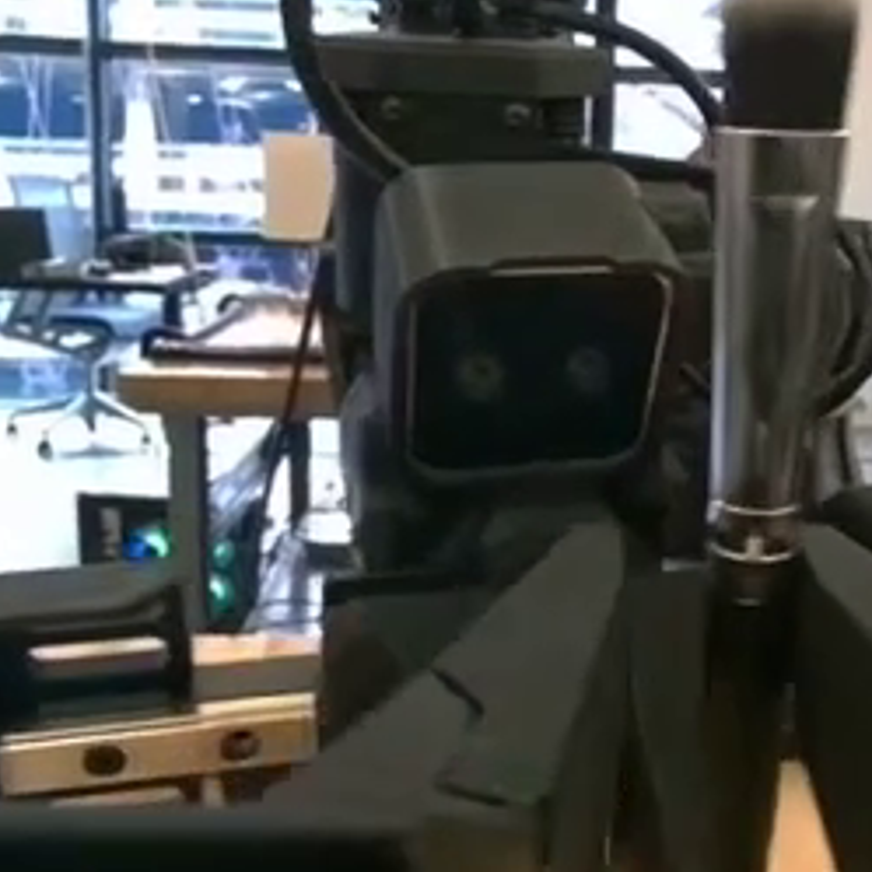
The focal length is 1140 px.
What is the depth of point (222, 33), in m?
3.905
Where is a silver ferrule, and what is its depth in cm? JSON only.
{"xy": [782, 169], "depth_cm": 9.0}
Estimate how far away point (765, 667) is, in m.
0.106
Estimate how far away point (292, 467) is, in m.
2.844
